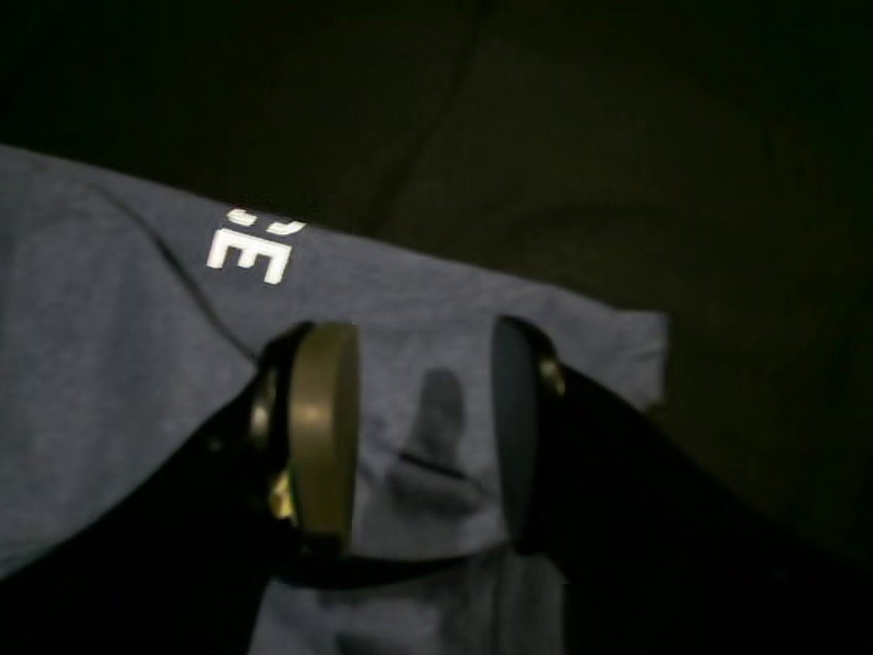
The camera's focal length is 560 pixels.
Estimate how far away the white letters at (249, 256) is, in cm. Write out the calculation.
True size ~ 3.8 cm
Endpoints: (210, 246), (286, 266)
Apparent size = sqrt((286 - 210)**2 + (266 - 246)**2) = 79 px
Distance from the camera = focal length * true size / apparent size = 560 * 3.8 / 79 = 26.9 cm
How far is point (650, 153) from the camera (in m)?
0.281
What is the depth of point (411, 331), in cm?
25.6
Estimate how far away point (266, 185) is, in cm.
27.7
